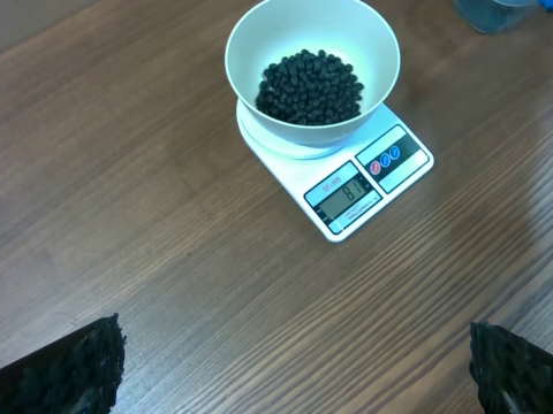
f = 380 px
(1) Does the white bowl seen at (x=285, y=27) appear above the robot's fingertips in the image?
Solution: Yep.
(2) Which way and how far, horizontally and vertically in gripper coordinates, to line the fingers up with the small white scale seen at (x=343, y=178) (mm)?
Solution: Right by 41 millimeters, down by 75 millimeters.
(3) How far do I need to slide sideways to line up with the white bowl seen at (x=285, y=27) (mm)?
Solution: Left by 21 millimeters.
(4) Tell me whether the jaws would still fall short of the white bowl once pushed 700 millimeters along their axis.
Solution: Nope.
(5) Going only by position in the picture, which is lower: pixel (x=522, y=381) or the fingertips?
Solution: Pixel (x=522, y=381).
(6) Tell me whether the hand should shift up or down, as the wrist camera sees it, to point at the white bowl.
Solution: Up.
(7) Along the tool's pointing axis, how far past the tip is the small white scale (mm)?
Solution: Approximately 300 millimeters.
